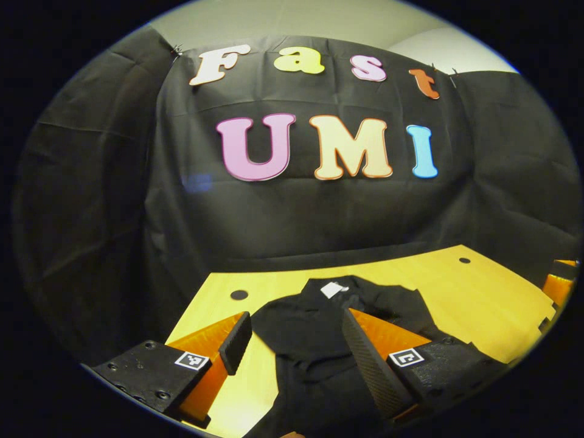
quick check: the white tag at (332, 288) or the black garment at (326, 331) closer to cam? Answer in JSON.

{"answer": "black garment"}

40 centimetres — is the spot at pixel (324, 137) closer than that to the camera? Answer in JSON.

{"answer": false}

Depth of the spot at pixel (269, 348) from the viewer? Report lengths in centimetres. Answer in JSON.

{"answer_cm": 29.0}

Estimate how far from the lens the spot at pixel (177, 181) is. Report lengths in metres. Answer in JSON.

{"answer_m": 0.704}

